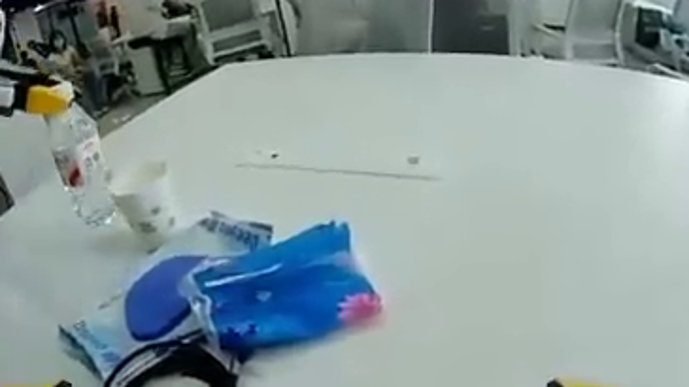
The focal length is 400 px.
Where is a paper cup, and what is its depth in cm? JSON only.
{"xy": [142, 191], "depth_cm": 40.8}
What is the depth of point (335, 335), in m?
0.31
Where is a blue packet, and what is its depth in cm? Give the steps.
Pixel: (301, 287)
Edge pixels: (200, 323), (358, 267)
Span in the image = √((358 - 200)² + (323 - 267)²) = 168 px
Actual span ≈ 13.7 cm
Distance from the camera = focal length · actual span / span in the image = 400 · 13.7 / 168 = 32.6 cm
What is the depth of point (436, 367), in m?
0.27
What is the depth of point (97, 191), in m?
0.43
